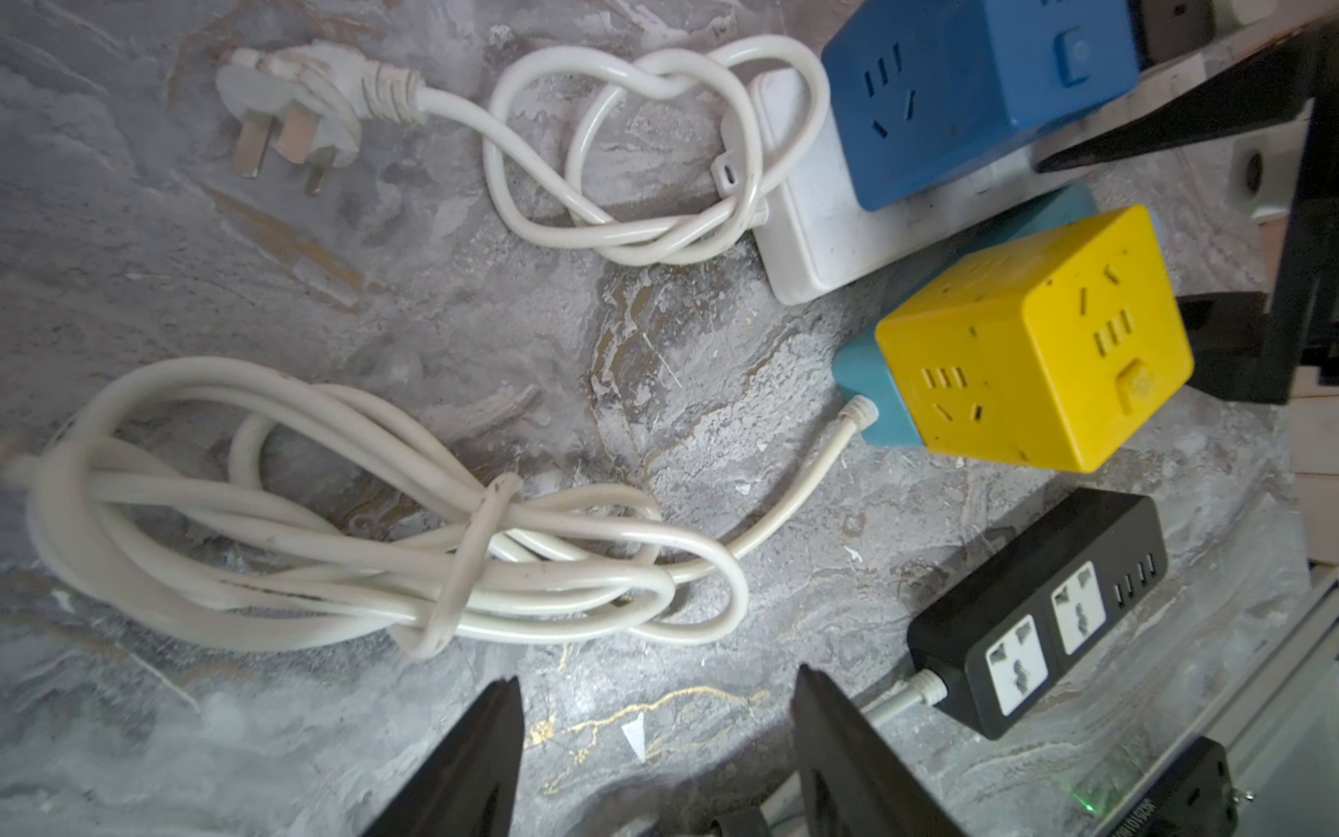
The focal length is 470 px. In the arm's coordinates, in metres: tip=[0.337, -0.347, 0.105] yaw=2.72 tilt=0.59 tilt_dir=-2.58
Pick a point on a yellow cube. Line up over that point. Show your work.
Yellow cube: pixel (1039, 350)
Where the gripper would land: (589, 593)
Offset right in the picture ≈ 0.117 m
Offset up in the picture ≈ 0.071 m
Picture right, in the arm's axes = (cos(yaw), sin(yaw)) = (cos(2.72), sin(2.72)) = (-0.912, 0.409)
Picture up, in the arm's axes = (-sin(yaw), cos(yaw)) = (-0.409, -0.912)
Move = offset right × picture right + offset up × picture up = 0.117 × (-0.912, 0.409) + 0.071 × (-0.409, -0.912) = (-0.136, -0.017) m
Target = tip + move = (0.337, -0.347) + (-0.136, -0.017) = (0.201, -0.364) m
Length of the move = √((-0.136)² + (-0.017)²) = 0.137 m
Lined up before the move (within 0.02 m)? 0.137 ≥ 0.02, so no
